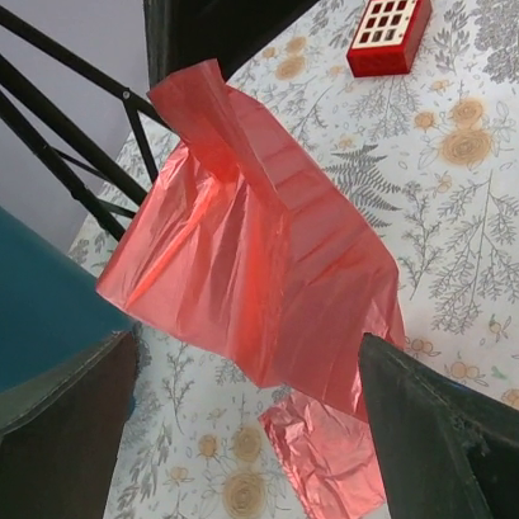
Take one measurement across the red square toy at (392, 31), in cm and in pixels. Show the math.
Real size ≈ 7.0 cm
Opposite edges: (361, 20), (419, 42)
Apparent size = √((419 − 361)² + (42 − 20)²) = 62 px
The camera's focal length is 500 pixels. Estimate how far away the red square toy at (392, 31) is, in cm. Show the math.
Distance = focal length × real size / apparent size = 500 × 7.0 / 62 = 56.5 cm
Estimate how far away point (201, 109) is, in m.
0.158
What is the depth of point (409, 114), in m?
0.504
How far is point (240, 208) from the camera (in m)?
0.183
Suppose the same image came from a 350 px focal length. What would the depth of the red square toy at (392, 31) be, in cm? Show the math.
Distance = focal length × real size / apparent size = 350 × 7.0 / 62 = 39.5 cm
